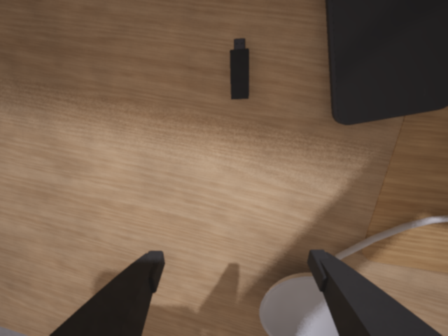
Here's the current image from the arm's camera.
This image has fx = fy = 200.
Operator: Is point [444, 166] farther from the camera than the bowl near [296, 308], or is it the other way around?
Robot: The bowl near [296, 308]
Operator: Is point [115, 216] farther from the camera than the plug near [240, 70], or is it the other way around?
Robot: Point [115, 216]
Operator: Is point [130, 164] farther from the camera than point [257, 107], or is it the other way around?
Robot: Point [130, 164]
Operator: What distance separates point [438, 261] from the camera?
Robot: 174 millimetres
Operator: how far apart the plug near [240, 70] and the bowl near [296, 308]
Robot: 232 millimetres
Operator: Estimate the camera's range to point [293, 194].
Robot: 177 millimetres
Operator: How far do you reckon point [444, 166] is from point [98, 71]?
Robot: 281 millimetres
